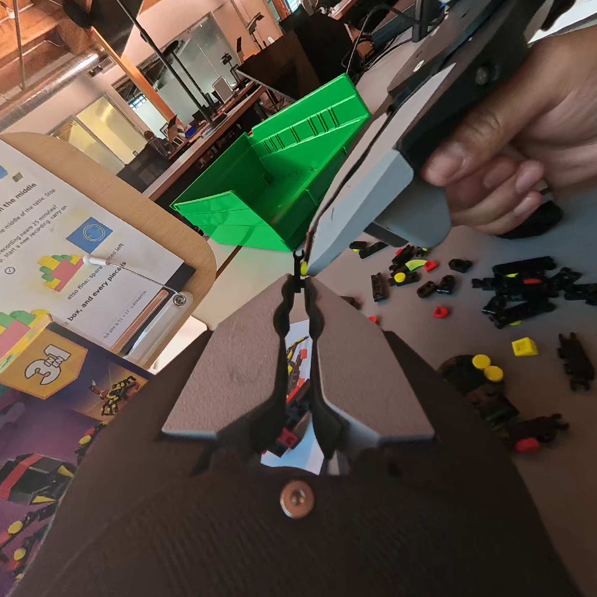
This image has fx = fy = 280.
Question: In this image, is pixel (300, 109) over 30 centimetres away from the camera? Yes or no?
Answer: Yes.

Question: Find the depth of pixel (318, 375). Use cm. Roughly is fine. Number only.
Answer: 8

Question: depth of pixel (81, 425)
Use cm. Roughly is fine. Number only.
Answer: 18

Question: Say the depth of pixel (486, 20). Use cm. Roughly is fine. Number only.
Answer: 11

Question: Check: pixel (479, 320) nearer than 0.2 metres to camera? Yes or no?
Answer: Yes.

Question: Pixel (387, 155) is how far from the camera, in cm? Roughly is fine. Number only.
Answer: 12

